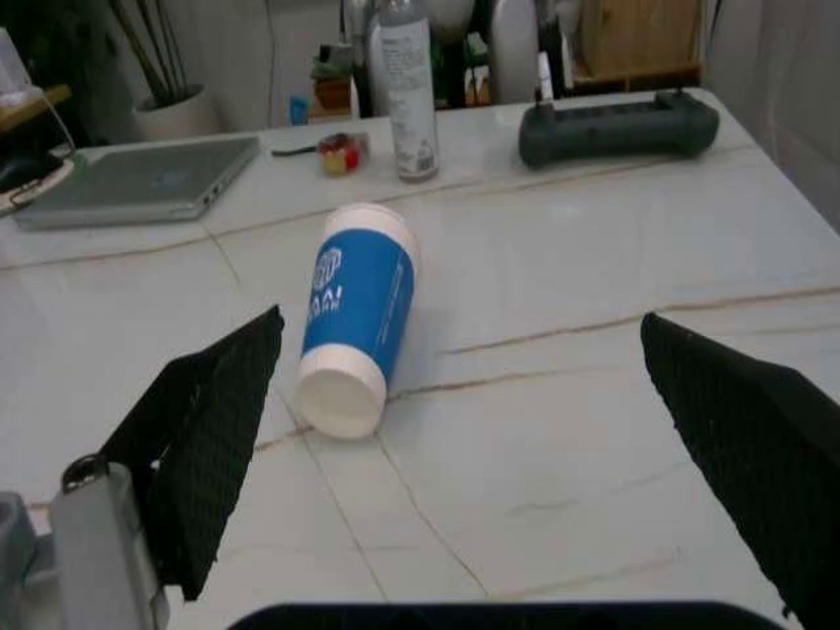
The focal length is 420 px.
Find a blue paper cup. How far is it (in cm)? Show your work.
Location: (369, 255)
Edge pixels: (308, 311), (404, 330)
Size in the image = √((404 − 308)² + (330 − 311)²) = 98 px
Real size ≈ 6.2 cm
Distance = focal length × real size / size in the image = 420 × 6.2 / 98 = 26.6 cm
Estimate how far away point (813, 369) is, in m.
0.27
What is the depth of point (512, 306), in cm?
35.6
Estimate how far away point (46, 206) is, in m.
0.62
